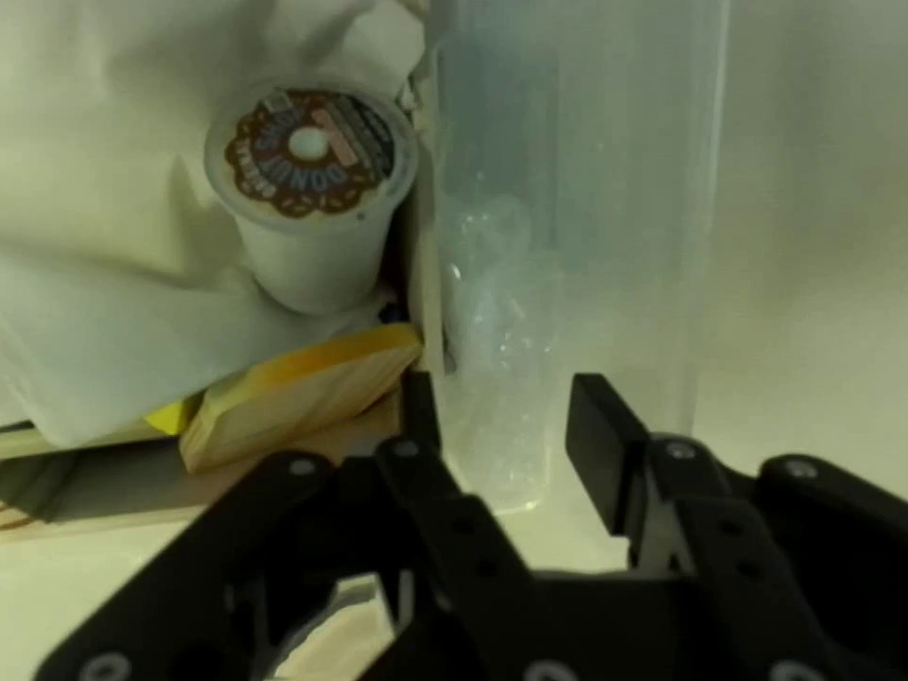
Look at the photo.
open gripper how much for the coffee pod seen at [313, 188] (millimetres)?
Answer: That'd be about 45 millimetres.
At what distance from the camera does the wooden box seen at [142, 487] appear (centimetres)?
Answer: It's roughly 20.0 centimetres from the lens.
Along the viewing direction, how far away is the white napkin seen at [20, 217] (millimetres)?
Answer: It's roughly 154 millimetres from the lens.
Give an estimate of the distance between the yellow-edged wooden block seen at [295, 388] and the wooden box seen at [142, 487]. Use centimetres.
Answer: 6.4 centimetres or so.
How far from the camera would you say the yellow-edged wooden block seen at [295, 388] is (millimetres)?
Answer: The depth is 170 millimetres.
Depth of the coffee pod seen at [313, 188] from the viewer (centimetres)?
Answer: Its depth is about 15.6 centimetres.
